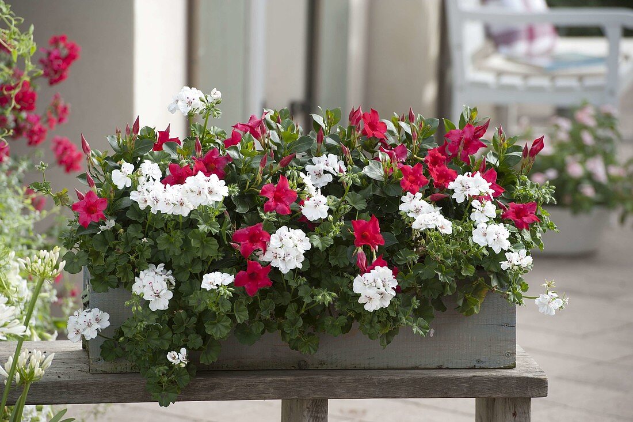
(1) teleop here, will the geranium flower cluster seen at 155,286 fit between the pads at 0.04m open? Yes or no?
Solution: no
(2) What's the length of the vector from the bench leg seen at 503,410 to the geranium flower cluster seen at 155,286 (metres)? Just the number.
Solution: 0.7
